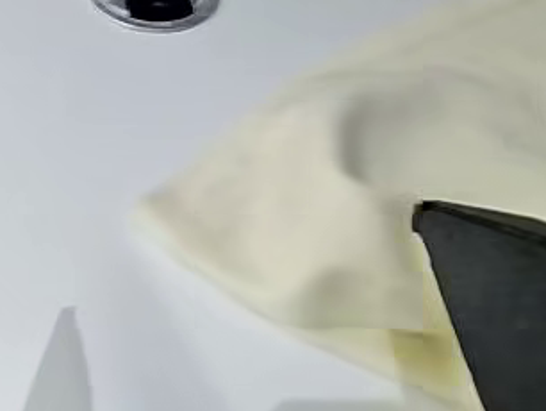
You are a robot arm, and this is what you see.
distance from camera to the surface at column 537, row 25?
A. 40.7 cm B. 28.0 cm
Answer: B
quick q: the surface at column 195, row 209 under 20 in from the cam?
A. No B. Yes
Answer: B
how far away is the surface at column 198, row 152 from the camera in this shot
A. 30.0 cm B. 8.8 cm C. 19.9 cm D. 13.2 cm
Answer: C
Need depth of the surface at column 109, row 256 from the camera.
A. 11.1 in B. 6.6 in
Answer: B
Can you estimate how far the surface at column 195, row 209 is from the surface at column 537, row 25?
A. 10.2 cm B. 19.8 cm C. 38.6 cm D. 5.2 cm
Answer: B
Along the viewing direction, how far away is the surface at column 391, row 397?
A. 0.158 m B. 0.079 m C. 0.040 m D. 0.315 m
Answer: A
